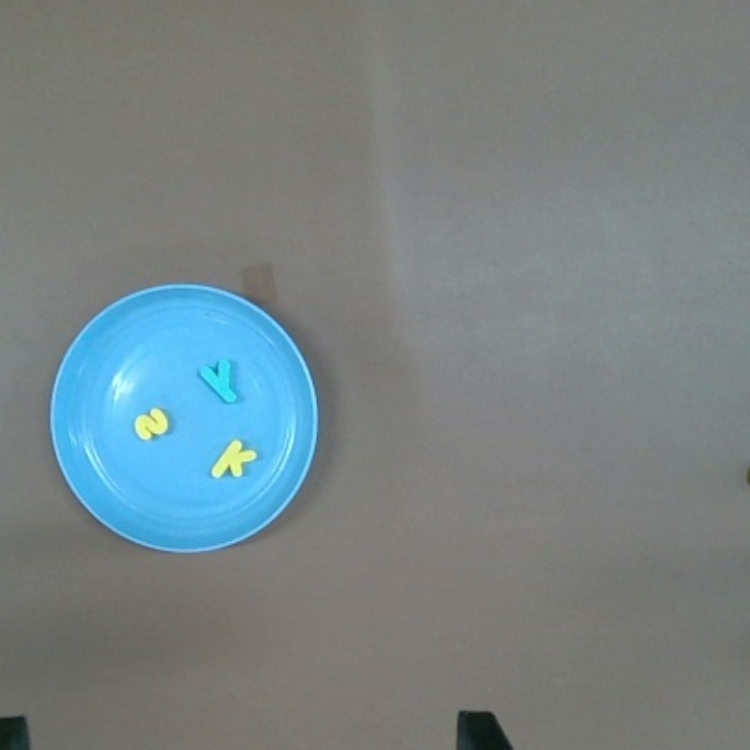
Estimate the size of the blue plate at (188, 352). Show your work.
Physical span ~ 19.8 cm
Opposite edges: (184, 285), (184, 551)
Span in pixels = 551 - 285 = 266 px
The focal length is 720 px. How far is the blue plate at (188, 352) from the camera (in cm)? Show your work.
Distance from the camera = focal length * physical span / span in pixels = 720 * 19.8 / 266 = 53.6 cm
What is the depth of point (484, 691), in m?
0.57
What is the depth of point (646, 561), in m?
0.56
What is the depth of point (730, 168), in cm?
53.6
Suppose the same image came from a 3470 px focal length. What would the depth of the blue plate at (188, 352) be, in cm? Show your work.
Distance from the camera = focal length * physical span / span in pixels = 3470 * 19.8 / 266 = 258.3 cm
